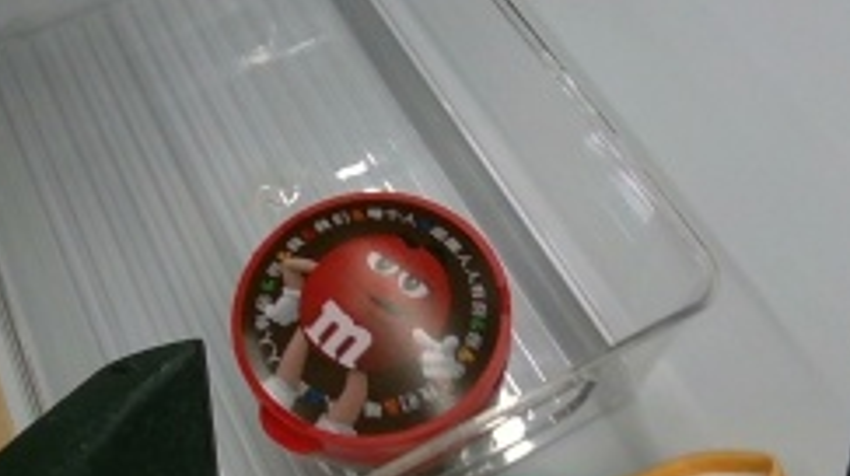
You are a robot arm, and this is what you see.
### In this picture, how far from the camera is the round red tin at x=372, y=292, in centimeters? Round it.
17cm from the camera.

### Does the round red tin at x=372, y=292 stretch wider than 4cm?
Yes

